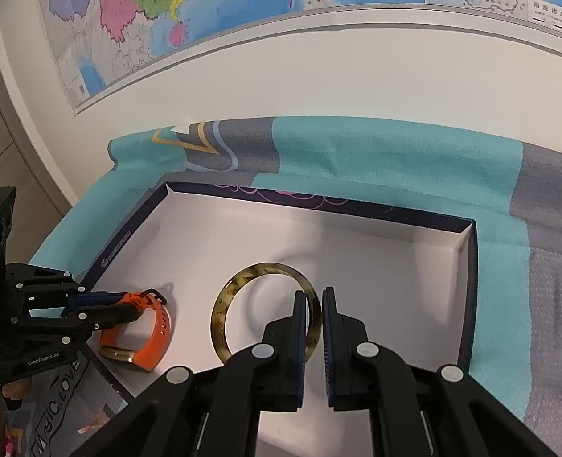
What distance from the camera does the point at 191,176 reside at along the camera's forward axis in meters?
0.335

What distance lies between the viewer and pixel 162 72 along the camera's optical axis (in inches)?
12.53

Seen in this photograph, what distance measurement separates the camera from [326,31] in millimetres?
198

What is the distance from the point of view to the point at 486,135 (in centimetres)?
18.1

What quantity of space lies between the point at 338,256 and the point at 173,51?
0.324 m

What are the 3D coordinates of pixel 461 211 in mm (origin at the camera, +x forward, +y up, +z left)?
(179, 14, -139)

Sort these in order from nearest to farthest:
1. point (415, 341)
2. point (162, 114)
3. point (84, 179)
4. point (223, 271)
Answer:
point (415, 341), point (223, 271), point (162, 114), point (84, 179)

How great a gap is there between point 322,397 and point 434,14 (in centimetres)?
28.1

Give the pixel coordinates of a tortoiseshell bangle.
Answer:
[222, 309]

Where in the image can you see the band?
(159, 323)

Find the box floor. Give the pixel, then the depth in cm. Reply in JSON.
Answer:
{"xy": [399, 261], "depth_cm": 17.4}

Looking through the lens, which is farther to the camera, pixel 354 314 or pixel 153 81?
pixel 153 81

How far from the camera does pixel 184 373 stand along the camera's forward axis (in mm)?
69

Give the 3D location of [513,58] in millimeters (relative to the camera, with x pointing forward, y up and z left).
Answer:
(125, 140, -180)

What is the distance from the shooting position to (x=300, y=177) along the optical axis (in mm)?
269

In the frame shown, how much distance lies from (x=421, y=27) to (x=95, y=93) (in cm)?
59.1

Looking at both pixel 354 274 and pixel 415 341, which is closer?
pixel 415 341

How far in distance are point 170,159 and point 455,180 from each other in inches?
15.82

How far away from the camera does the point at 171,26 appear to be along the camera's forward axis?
9.97 inches

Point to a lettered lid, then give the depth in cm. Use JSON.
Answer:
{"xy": [191, 249], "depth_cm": 23.9}

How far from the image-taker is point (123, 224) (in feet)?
0.825
